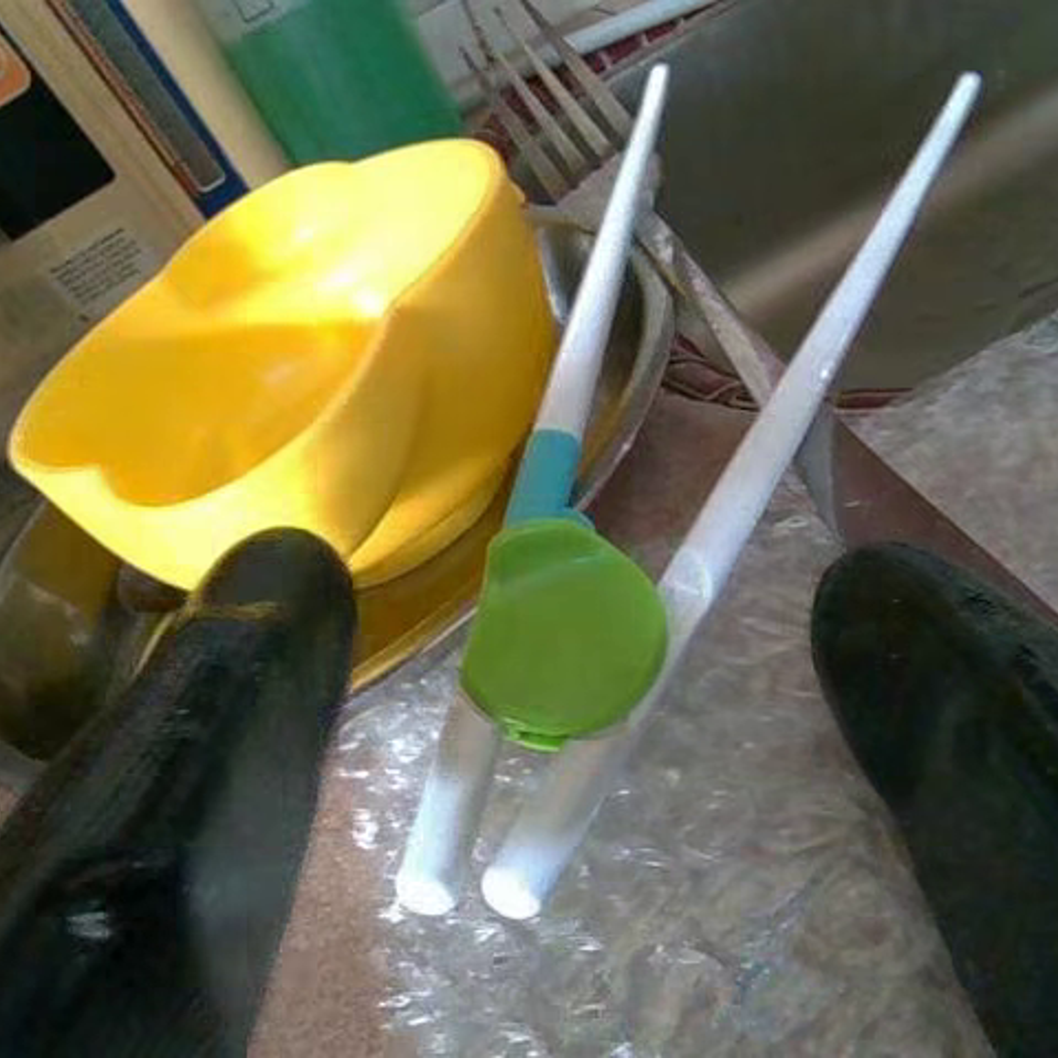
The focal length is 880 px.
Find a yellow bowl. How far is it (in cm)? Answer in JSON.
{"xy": [298, 366], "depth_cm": 22.1}
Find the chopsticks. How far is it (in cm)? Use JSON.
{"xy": [583, 552], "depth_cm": 10.5}
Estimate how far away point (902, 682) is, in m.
0.086
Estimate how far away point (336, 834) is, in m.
0.127
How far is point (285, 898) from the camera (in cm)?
7.7
